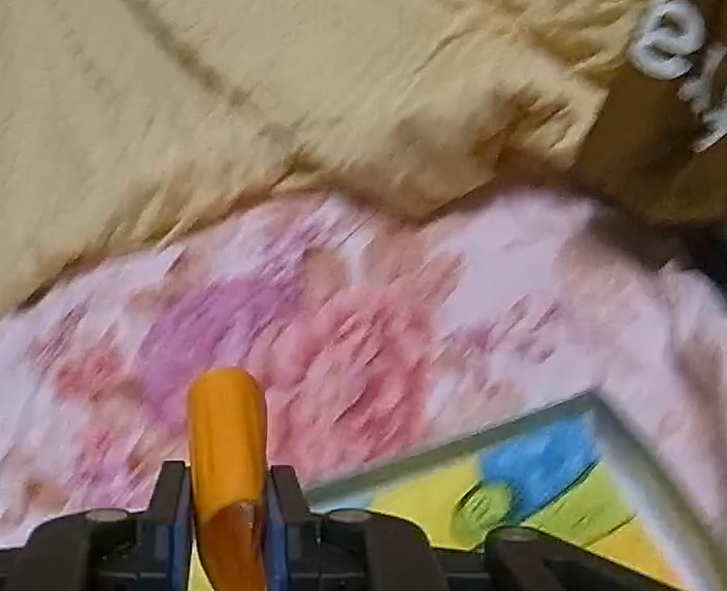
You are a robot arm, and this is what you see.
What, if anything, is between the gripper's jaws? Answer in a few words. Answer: An orange, rounded object
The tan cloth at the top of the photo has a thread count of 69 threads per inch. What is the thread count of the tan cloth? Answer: The tan cloth has a thread count of 69 threads per inch.
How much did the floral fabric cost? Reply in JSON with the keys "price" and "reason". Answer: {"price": null, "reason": "The photo doesn't show what the fabric cost, so I can't tell."}
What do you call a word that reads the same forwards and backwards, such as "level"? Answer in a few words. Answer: A palindrome
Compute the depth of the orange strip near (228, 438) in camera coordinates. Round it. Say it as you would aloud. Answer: Fourteen centimetres
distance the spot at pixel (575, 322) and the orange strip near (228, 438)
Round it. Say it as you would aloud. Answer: Forty-one centimetres
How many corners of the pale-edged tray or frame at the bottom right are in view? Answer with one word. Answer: One
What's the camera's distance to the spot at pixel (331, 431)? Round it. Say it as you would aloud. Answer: Fifty-one centimetres
